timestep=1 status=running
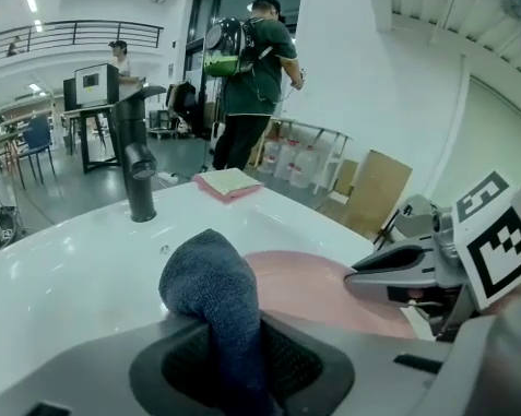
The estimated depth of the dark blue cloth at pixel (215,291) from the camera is 86 mm.
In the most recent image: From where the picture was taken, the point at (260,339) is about 79 mm away.
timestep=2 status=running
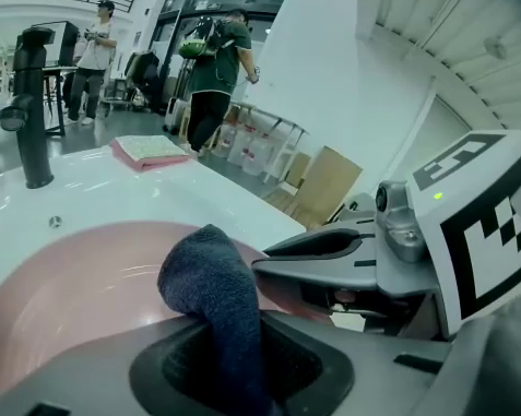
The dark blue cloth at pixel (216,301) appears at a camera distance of 85 mm.
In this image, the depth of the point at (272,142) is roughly 2170 mm.
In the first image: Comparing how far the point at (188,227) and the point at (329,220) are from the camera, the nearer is the point at (188,227).
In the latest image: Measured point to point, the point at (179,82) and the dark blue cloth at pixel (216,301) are 4445 mm apart.
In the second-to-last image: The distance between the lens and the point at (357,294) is 167 mm.
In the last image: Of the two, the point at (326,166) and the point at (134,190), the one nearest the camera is the point at (134,190).
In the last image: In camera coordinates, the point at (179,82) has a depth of 3012 mm.
